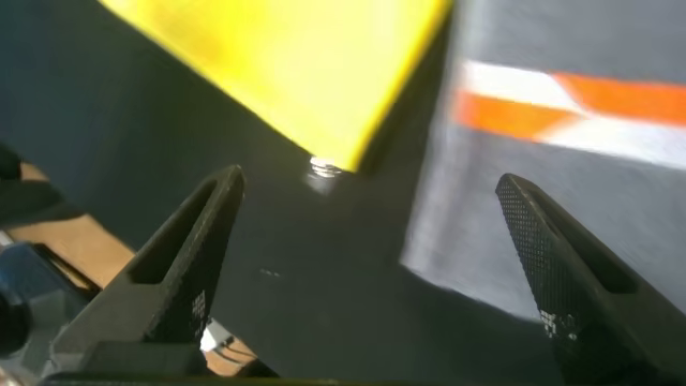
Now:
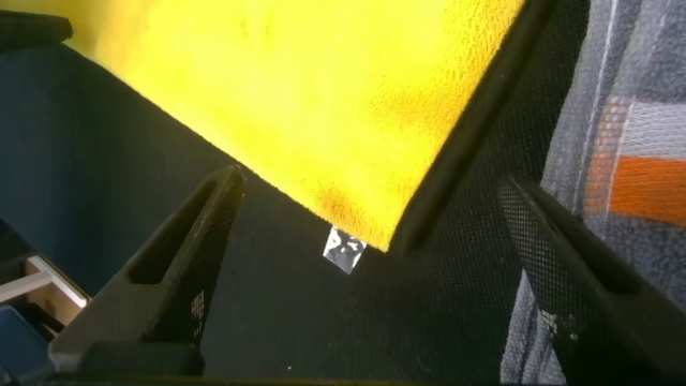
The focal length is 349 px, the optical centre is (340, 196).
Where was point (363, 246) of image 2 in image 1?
[340, 172]
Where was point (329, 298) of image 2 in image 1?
[312, 213]
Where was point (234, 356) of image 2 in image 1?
[232, 267]
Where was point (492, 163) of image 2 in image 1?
[426, 113]
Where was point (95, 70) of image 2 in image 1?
[146, 38]
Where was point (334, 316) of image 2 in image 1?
[315, 227]
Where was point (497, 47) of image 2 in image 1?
[431, 39]
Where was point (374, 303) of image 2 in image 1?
[344, 215]
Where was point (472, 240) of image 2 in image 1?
[411, 165]
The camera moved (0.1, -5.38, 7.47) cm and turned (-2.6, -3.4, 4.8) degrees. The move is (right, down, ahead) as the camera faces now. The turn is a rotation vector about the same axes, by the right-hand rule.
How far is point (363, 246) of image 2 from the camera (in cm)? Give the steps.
Match in image 1: (340, 172)
Lens distortion: small
With the camera's turn undone = (340, 172) rotated by (2.6, 3.4, -4.8) degrees = (358, 155)
Parallax in y = 155 - 246 = -91 px
Pixels from centre = 155 - 196 = -41 px
Depth = (focal length × move down - pixels from centre × move ahead) / parallax = (349 × (-5.38) - (-41) × 7.47) / (-91) = (-1877.62 - (-306.27)) / (-91) = -1571.35 / (-91) = 17.3 cm
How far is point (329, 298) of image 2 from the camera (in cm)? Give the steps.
Match in image 1: (312, 213)
Lens distortion: small
With the camera's turn undone = (312, 213) rotated by (2.6, 3.4, -4.8) degrees = (334, 199)
Parallax in y = 199 - 298 = -99 px
Pixels from centre = 199 - 196 = 3 px
Depth = (focal length × move down - pixels from centre × move ahead) / parallax = (349 × (-5.38) - 3 × 7.47) / (-99) = (-1877.62 - 22.41) / (-99) = -1900.03 / (-99) = 19.2 cm
